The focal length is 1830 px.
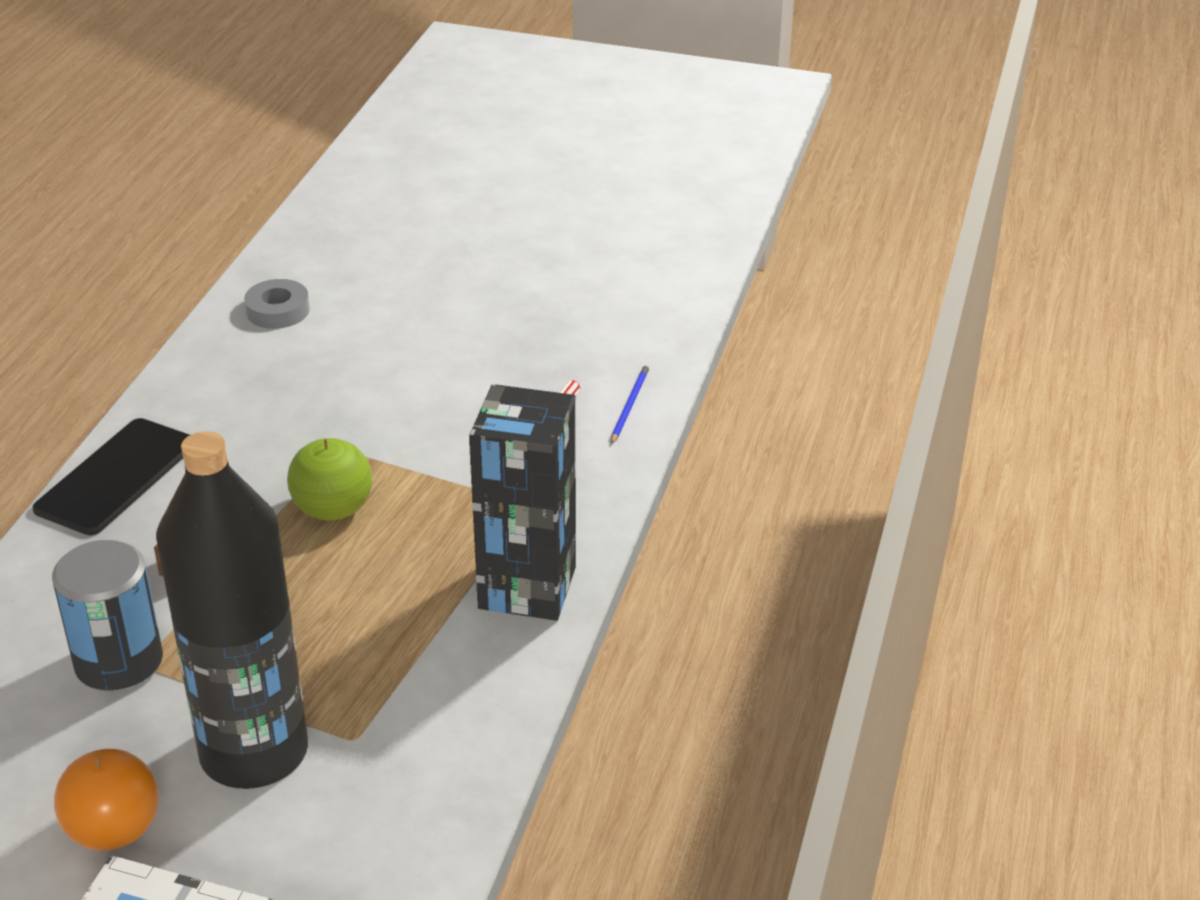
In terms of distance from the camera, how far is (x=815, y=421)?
9.799ft

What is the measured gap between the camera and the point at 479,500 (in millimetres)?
1527

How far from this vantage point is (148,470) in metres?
1.74

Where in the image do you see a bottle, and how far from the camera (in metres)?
(232,621), 1.332 metres

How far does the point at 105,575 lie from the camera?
1.48 m

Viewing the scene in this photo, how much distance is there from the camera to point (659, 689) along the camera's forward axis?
2.51 m

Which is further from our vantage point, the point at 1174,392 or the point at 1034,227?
the point at 1034,227

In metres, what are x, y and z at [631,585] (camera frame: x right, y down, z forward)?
(0.046, 0.198, 2.674)

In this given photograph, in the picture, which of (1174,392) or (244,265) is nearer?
(244,265)

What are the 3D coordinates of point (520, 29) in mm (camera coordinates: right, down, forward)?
(-180, -950, 4129)

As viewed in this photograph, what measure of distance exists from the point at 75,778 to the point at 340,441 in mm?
435

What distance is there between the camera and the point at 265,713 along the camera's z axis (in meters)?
1.40

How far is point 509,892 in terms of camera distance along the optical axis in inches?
88.09

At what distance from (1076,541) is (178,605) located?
1753 mm

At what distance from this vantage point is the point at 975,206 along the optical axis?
1.88m

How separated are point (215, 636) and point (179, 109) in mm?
2692

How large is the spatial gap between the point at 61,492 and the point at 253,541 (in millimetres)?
485

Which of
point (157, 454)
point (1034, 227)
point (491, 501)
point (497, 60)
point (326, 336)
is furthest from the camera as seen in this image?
point (1034, 227)
